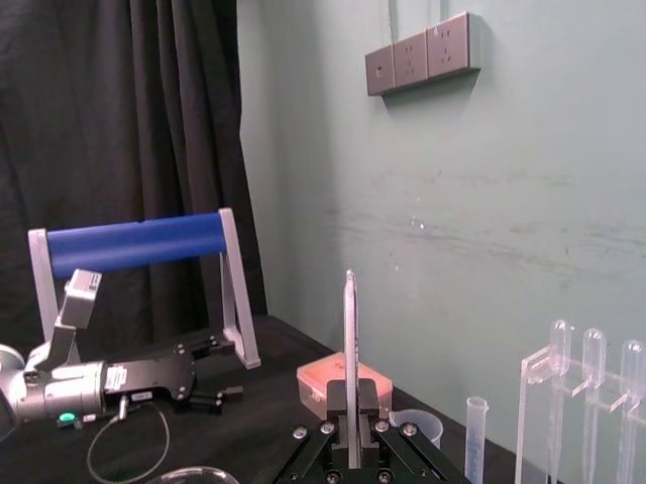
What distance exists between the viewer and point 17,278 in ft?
3.824

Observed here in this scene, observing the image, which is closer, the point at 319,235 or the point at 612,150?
the point at 612,150

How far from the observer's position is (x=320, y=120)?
111.5 cm

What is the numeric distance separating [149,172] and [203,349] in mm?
765

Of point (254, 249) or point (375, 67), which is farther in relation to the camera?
point (254, 249)

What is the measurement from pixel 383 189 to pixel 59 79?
0.964 metres

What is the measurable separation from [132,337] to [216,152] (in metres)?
0.629

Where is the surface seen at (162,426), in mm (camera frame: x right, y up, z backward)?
(-234, -252, -559)

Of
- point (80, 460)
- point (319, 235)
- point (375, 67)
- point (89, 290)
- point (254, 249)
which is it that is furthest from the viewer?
point (319, 235)

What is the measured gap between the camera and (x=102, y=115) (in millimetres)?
1146

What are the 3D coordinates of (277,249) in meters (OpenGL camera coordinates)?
(-0.187, -0.004, -1.493)

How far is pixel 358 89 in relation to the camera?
0.962 metres

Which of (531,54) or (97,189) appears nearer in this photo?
(531,54)

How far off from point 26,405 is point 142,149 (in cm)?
85.3

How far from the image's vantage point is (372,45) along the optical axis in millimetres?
897

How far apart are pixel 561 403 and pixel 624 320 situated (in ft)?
1.228

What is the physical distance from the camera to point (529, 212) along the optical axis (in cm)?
67.0

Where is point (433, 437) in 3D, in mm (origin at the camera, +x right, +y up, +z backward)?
(114, -203, -424)

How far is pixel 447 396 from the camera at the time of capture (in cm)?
90.6

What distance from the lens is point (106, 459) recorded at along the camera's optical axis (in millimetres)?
499

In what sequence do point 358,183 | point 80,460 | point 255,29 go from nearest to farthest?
point 80,460
point 358,183
point 255,29

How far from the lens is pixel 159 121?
3.595ft

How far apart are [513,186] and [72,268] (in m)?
0.722
